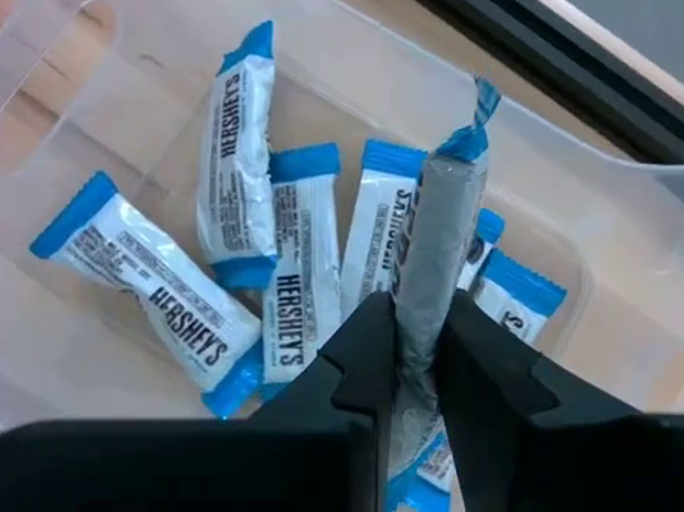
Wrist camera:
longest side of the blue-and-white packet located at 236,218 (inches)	3
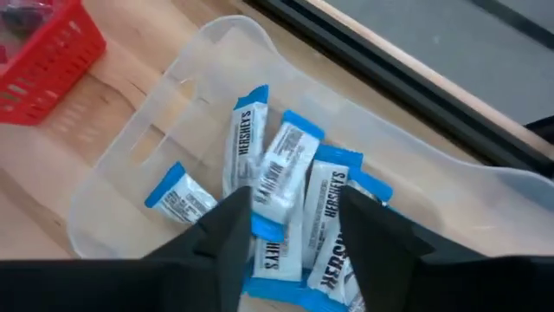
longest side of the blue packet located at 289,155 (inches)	3
